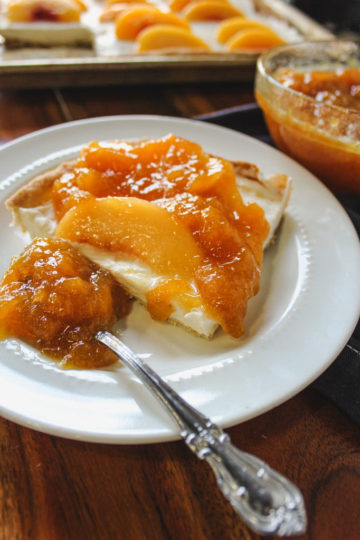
### Is it the silver spoon at 225,459 or the peach slice at 134,233 that's farther from the camera?
peach slice

### So how far away from us is the slice of slab pie at 164,224 in this picture in inches? Number only.
12.2

### Report the point-to-point distance between the slice of slab pie at 164,224 and the silver spoon at 225,459. Measure in inches. Number only.
5.0

### For this image, determine the depth of the spot at pixel 149,192. Measure in inches. Number only.
13.1

### I want to know how far the spot at pixel 45,266 is from the peach slice at 134,233. Measure in inches. Number only.
1.9

### At what distance from the camera does the spot at pixel 169,183 appear in inches? Number only.
13.2

